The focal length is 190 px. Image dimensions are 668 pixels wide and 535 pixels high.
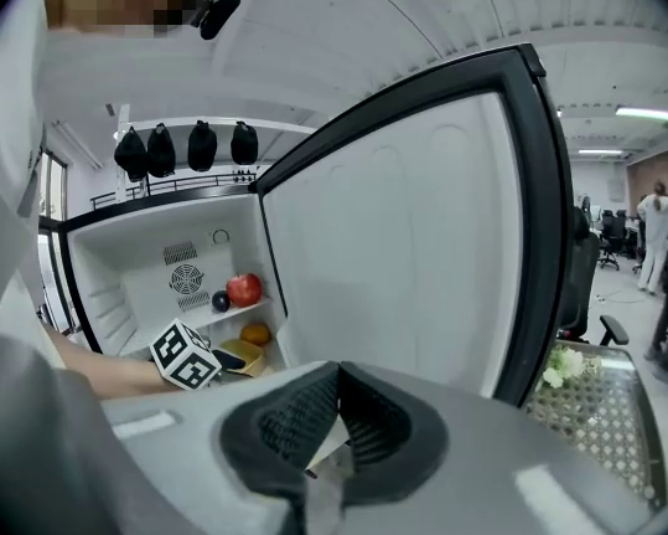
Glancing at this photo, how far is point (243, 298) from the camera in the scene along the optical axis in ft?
1.272

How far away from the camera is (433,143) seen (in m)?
0.125

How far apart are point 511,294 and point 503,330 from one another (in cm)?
3.2

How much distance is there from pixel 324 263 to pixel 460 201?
0.601 ft

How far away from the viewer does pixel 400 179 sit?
0.507 ft

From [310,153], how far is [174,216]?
1.046ft

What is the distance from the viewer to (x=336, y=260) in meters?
0.242

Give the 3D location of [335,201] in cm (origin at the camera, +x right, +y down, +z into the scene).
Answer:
(0.1, -7.9, 21.8)

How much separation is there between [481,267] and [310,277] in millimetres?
228

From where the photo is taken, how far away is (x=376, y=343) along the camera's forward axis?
22.9 centimetres

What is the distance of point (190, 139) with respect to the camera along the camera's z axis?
2.295 feet

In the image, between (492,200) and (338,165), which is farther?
(338,165)

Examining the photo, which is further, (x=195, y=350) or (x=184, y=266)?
(x=184, y=266)

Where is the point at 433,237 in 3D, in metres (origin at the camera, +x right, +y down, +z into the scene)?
(0.085, -0.026, 0.148)

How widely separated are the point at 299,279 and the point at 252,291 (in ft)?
0.495

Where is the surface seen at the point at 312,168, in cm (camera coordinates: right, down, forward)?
(-2.8, -13.1, 23.0)

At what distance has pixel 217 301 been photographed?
386mm

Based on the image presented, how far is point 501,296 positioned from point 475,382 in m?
0.094

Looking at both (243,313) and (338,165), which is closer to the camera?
(338,165)

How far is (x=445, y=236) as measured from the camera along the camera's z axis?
0.460 ft

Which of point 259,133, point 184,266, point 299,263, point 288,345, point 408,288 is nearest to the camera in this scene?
point 408,288

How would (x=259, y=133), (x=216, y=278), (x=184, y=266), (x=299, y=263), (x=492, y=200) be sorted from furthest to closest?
1. (x=259, y=133)
2. (x=216, y=278)
3. (x=184, y=266)
4. (x=299, y=263)
5. (x=492, y=200)

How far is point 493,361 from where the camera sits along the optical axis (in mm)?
123
